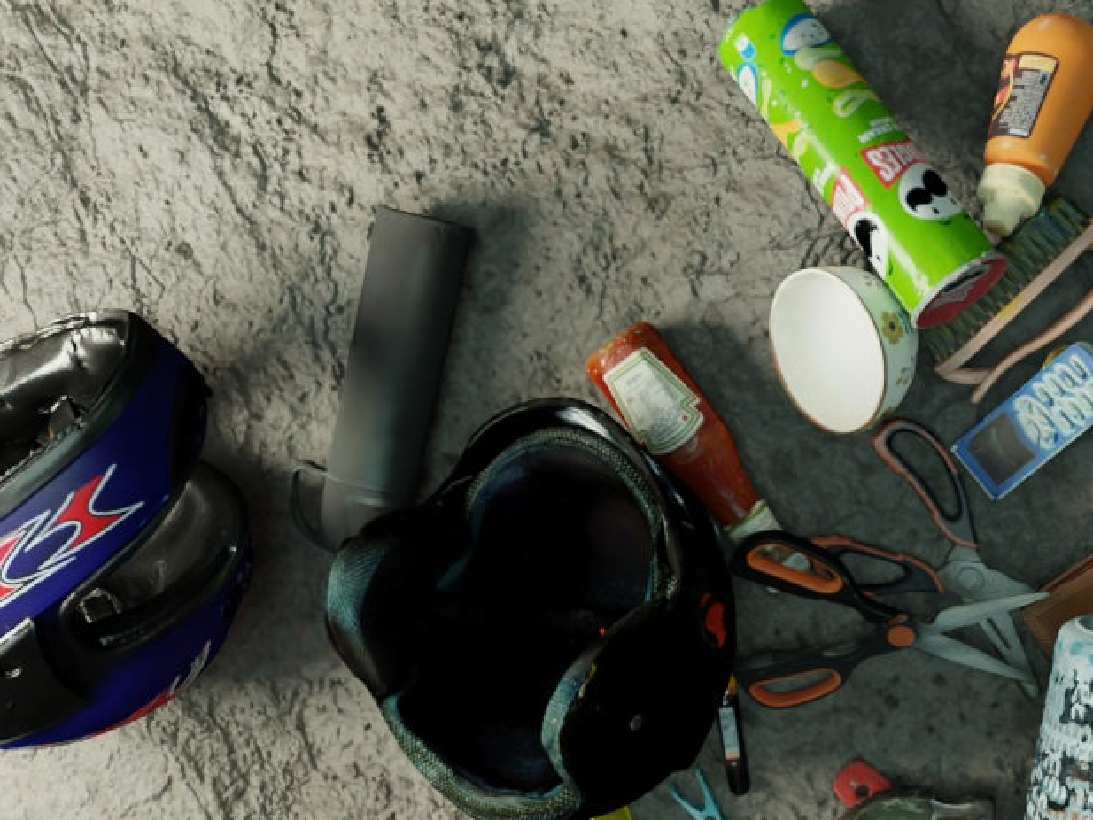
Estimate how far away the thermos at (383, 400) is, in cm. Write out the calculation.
Edges: (436, 218), (330, 551)
Real size parallel to the image plane ≈ 24.5 cm
Size in pixels = √((436 - 330)² + (551 - 218)²) = 349 px
Focal length ≈ 1630 px
Depth = focal length · real size / size in pixels = 1630 · 24.5 / 349 = 114.4 cm
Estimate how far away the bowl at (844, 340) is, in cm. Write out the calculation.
Edges: (843, 266), (843, 434)
Real size parallel to the image plane ≈ 11.1 cm
Size in pixels = 434 - 266 = 168 px
Depth = focal length · real size / size in pixels = 1630 · 11.1 / 168 = 107.7 cm
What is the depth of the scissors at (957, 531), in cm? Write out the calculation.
Edges: (887, 420), (1035, 696)
Real size parallel to the image plane ≈ 21.5 cm
Size in pixels = √((1035 - 887)² + (696 - 420)²) = 313 px
Depth = focal length · real size / size in pixels = 1630 · 21.5 / 313 = 112.0 cm
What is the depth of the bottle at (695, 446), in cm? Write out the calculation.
Edges: (611, 338), (756, 533)
Real size parallel to the image plane ≈ 16.6 cm
Size in pixels = √((756 - 611)² + (533 - 338)²) = 243 px
Depth = focal length · real size / size in pixels = 1630 · 16.6 / 243 = 111.3 cm
